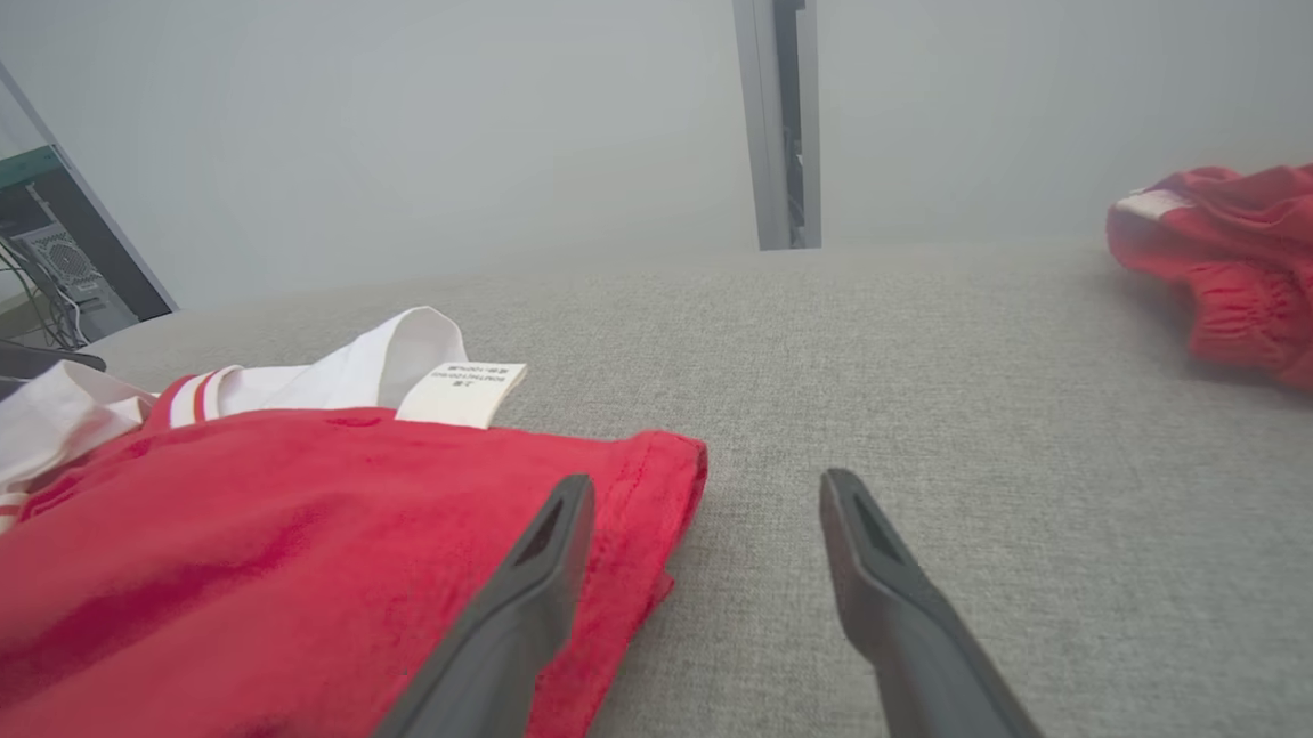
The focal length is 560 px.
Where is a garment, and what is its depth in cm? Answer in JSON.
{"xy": [1289, 242], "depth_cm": 15.5}
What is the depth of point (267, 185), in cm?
71.8
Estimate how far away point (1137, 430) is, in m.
0.167
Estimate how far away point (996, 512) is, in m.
0.150
